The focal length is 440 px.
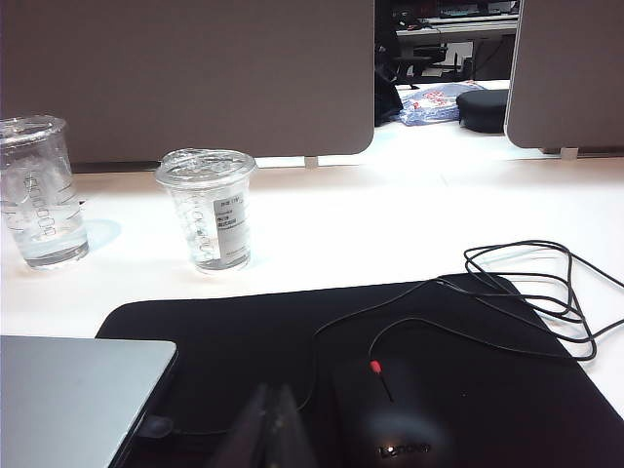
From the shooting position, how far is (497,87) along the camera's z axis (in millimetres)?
1032

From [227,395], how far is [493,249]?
305 mm

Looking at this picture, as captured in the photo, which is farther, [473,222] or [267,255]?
[473,222]

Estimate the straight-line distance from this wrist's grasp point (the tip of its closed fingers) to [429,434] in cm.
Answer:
17.5

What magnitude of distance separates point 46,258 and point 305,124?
0.404 m

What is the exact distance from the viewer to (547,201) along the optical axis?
22.15 inches

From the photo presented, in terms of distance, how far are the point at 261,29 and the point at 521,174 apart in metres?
0.428

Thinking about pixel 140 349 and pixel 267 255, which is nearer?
pixel 140 349

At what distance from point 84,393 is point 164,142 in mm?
516

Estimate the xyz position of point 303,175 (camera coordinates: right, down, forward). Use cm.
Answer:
(-2.2, -8.9, 69.5)

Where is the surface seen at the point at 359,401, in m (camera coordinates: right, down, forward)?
(0.025, 0.099, 0.262)

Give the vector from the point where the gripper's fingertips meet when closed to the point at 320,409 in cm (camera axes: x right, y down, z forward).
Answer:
(1.1, 7.6, 18.9)

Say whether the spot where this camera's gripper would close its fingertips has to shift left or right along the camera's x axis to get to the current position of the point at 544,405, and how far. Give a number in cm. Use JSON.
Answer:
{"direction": "right", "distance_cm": 15.0}

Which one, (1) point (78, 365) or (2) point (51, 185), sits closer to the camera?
(1) point (78, 365)

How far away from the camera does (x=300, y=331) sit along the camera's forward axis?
0.353 metres

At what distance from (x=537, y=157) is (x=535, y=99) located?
104 millimetres

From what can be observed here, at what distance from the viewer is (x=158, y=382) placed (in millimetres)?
289

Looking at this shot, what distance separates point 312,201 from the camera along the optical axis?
1.974 feet

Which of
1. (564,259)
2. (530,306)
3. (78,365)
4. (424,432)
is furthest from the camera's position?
(564,259)

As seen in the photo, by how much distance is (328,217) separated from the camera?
0.554m

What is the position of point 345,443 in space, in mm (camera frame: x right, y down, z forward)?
(16, 118, 250)

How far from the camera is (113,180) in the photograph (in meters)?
0.717

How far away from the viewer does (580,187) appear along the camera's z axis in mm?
596

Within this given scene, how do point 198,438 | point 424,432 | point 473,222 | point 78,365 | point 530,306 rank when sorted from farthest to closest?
point 473,222 → point 530,306 → point 78,365 → point 198,438 → point 424,432

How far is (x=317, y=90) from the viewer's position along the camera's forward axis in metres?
0.672

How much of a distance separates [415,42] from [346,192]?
2.509 metres

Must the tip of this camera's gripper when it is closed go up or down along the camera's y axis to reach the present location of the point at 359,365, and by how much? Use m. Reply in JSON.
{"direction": "down", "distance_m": 0.051}
